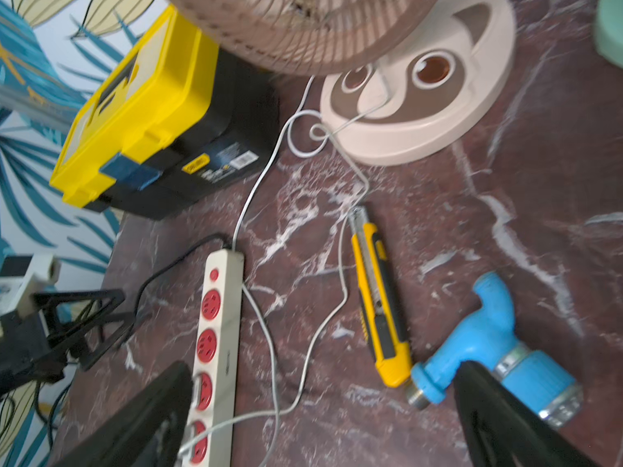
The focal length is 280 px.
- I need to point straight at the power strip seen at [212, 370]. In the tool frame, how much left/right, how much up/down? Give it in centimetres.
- left by 12.8 centimetres, down by 19.9 centimetres
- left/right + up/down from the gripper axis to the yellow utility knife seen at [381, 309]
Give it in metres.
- right by 0.052 metres, down by 0.091 metres
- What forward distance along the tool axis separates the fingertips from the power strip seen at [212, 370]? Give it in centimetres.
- about 14.7 centimetres
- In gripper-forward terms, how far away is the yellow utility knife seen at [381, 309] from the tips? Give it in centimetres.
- about 12.6 centimetres
